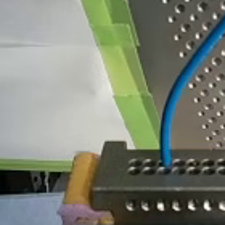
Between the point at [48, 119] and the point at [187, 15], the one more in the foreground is the point at [187, 15].
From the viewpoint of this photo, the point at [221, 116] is 483 millimeters away.
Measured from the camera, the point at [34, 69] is 531 millimeters away.
